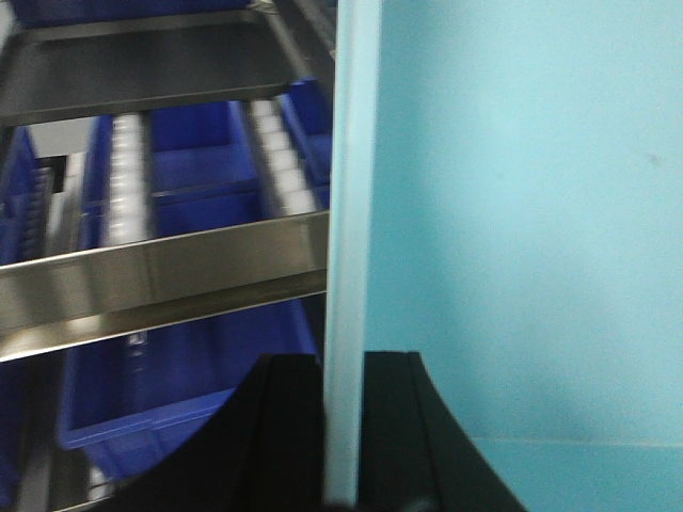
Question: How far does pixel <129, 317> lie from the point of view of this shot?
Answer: ~0.456 m.

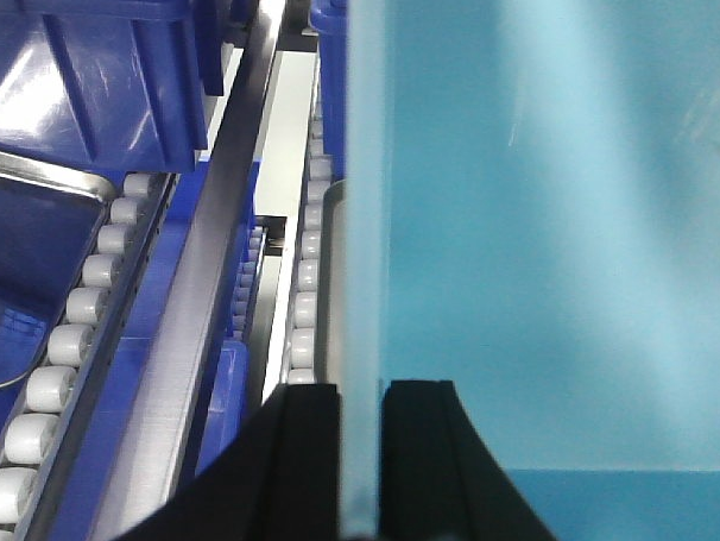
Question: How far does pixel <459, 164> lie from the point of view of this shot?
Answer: ~0.217 m.

